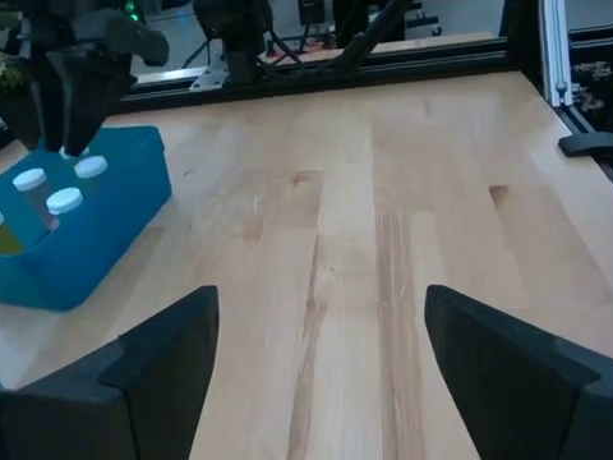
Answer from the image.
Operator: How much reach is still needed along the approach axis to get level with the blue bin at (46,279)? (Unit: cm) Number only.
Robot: 16
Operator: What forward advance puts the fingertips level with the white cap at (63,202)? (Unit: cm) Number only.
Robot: 21
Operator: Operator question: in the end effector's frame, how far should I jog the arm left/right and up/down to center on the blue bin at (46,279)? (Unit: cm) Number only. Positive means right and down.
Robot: [-18, 7]
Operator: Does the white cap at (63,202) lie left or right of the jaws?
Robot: left
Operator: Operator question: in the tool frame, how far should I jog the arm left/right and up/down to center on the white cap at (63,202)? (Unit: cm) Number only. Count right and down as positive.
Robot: [-18, 3]
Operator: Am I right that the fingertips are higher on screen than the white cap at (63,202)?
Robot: no
